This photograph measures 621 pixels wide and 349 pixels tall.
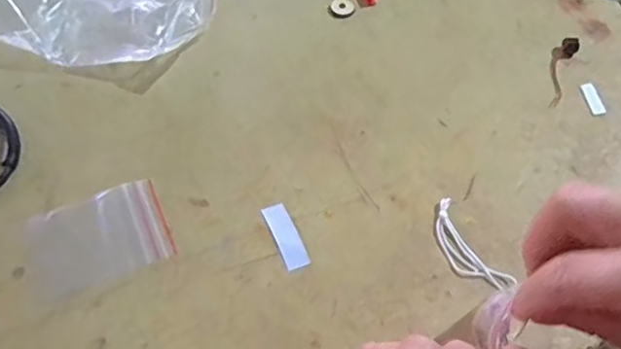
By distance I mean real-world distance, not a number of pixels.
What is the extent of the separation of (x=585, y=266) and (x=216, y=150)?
0.26 metres

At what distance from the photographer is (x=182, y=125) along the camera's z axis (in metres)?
0.42

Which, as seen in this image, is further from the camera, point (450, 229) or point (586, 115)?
point (586, 115)

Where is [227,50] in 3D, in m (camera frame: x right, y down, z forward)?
(-0.064, -0.096, 0.457)

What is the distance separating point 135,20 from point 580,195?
0.32 meters

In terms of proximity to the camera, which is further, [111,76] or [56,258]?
[111,76]

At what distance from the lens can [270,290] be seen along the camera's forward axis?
35.1cm

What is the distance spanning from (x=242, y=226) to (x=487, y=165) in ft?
0.57

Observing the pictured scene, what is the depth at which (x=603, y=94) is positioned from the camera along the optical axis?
42.6 centimetres

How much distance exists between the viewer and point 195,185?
39.1 cm

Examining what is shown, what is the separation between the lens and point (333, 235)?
368 millimetres

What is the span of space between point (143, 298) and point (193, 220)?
5.9 cm

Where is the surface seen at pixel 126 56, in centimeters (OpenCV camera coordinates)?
(-13.5, -8.6, 43.5)

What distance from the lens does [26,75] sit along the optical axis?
17.16 inches

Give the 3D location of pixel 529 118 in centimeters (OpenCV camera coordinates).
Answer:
(16.3, -4.2, 41.7)

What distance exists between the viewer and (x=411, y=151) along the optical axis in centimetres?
40.3

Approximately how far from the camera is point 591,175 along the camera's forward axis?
0.39 m

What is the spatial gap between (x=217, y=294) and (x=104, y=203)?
0.10m

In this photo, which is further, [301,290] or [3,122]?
[3,122]

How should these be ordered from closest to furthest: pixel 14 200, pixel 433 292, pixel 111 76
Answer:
pixel 433 292 → pixel 14 200 → pixel 111 76

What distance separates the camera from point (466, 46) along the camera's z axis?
0.45m

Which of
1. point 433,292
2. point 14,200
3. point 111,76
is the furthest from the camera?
point 111,76

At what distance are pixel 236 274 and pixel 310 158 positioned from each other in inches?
3.88
